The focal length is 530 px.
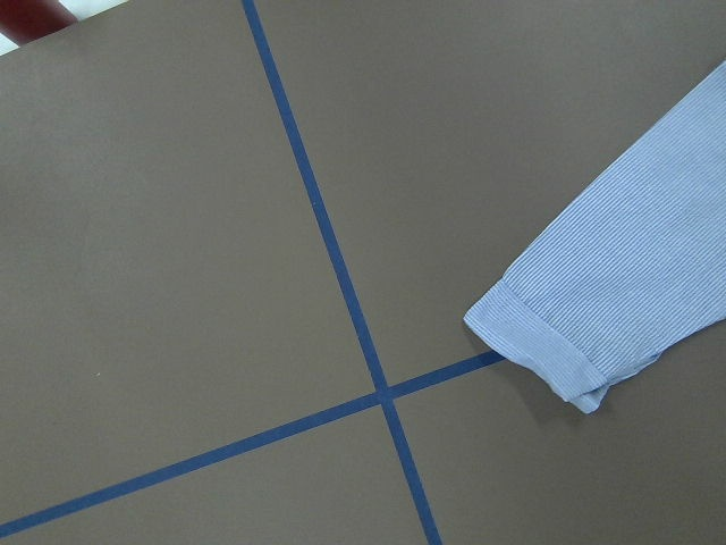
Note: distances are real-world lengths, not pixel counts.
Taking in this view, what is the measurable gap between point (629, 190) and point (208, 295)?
13.71 inches

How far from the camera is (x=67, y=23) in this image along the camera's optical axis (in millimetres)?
566

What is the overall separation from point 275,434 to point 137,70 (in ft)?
1.100

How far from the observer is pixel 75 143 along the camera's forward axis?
46.3 cm

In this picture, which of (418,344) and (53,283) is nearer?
(418,344)

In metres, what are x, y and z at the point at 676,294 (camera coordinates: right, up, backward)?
(0.239, -0.015, -0.403)

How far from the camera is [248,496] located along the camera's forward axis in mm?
418

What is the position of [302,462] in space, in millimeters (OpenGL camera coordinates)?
(-48, -148, -417)

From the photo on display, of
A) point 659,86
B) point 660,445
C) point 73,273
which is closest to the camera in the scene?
point 660,445

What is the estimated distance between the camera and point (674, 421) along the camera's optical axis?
1.298 ft

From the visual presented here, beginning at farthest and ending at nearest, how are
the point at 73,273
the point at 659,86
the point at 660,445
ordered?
the point at 73,273 > the point at 659,86 > the point at 660,445

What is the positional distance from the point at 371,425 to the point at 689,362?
0.246 m

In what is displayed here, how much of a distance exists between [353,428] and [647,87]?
1.178 ft

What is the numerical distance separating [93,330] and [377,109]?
302 millimetres

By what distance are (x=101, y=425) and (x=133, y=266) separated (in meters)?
0.133

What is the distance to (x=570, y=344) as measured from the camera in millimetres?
395

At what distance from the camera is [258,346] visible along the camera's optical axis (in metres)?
0.429

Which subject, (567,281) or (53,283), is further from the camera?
(53,283)

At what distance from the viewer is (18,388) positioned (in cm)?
44.4

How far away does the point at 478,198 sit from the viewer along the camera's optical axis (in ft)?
1.397

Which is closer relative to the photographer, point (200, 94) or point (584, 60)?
point (584, 60)

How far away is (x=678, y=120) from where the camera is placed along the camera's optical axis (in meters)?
0.416

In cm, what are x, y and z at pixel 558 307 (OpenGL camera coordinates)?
(15.1, -2.4, -40.9)
